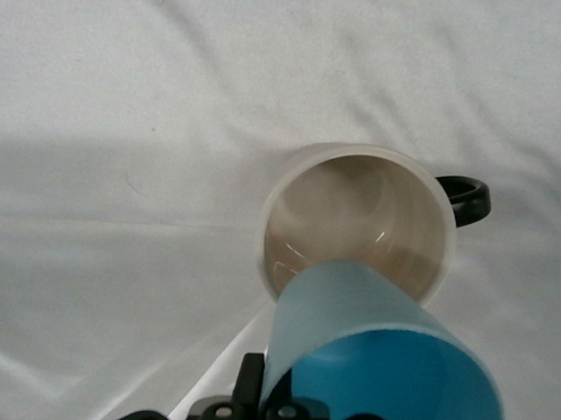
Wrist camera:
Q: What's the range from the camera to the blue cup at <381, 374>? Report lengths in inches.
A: 7.7 in
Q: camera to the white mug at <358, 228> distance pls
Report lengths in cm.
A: 28.3 cm
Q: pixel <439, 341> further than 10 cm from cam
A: yes
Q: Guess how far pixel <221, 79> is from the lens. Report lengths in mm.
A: 266 mm
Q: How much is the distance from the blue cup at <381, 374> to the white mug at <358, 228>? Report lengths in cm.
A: 10.9 cm
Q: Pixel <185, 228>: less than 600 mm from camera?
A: yes
